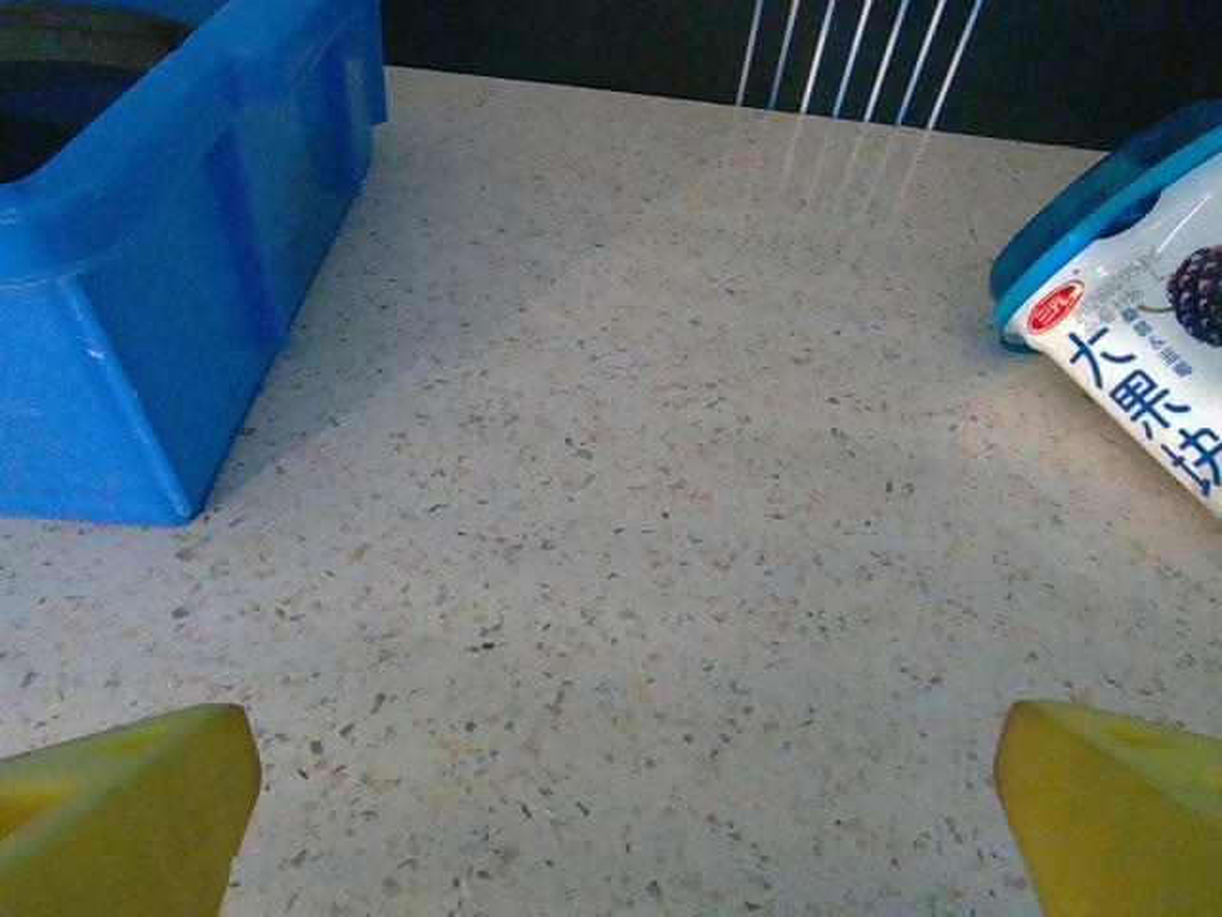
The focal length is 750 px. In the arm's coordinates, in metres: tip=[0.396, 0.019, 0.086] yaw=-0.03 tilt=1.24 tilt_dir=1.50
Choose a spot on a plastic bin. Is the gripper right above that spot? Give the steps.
Plastic bin: at (163, 247)
Going straight down, the gripper lands at: (581, 906)
Gap right in the picture ≈ -0.097 m
Gap up in the picture ≈ 0.102 m
Picture right, in the arm's axes = (cos(yaw), sin(yaw)) = (cos(-0.03), sin(-0.03)) = (1.000, -0.030)
Picture up, in the arm's axes = (-sin(yaw), cos(yaw)) = (0.030, 1.000)
Move = gap right × picture right + gap up × picture up = -0.097 × (1.000, -0.030) + 0.102 × (0.030, 1.000) = (-0.094, 0.105) m
Goal = tip + move = (0.396, 0.019) + (-0.094, 0.105) = (0.302, 0.124) m
Distance to move = √((-0.094)² + 0.105²) = 0.141 m
Lined up (within 0.02 m)? 0.141 ≥ 0.02, so no
